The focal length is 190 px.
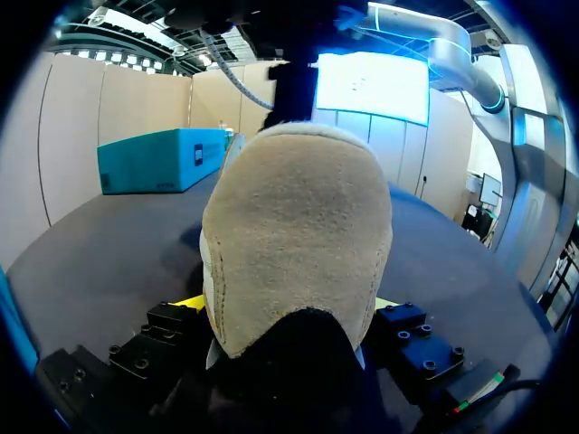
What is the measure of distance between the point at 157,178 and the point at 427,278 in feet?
1.674

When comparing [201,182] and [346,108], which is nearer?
[201,182]

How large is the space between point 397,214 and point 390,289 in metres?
0.240

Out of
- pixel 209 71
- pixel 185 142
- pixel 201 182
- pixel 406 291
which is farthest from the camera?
pixel 209 71

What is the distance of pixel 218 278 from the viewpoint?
59 mm

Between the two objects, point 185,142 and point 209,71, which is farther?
point 209,71

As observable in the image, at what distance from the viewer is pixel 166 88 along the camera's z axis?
170.0cm

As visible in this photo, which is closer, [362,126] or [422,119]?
[422,119]

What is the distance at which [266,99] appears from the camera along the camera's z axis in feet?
6.591

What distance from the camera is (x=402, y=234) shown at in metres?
0.266

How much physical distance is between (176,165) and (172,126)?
8.430 feet

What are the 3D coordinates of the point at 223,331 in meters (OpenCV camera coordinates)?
(-0.023, 0.039, 0.058)

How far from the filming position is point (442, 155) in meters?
1.789

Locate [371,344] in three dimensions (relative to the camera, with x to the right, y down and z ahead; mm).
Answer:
(40, 58, 71)

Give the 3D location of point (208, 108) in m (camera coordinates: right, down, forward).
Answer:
(-1.113, -1.592, 2.175)

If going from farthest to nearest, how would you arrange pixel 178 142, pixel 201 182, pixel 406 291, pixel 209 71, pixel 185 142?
pixel 209 71
pixel 201 182
pixel 185 142
pixel 178 142
pixel 406 291

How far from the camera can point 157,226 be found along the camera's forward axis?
23.1 cm

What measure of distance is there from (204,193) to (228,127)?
2323mm

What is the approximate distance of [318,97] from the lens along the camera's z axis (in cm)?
152.5

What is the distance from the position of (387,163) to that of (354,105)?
87.3 cm

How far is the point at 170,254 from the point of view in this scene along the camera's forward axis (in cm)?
18.1

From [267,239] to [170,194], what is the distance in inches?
15.57

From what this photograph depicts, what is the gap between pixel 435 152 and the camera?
1.808 m
